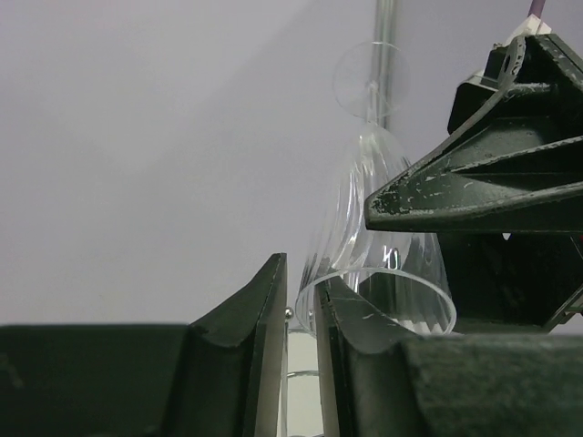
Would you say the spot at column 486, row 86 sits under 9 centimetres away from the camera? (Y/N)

N

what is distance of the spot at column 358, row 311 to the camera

8.7 centimetres, roughly.

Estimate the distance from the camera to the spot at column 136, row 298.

The depth is 62.2 centimetres.

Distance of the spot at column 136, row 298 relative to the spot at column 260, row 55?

My estimate is 49.2 centimetres.

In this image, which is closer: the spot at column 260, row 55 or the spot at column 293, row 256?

The spot at column 260, row 55 is closest.

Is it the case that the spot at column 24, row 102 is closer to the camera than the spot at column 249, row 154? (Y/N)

Y

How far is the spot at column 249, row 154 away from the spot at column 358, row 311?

Somewhere around 63.5 centimetres.

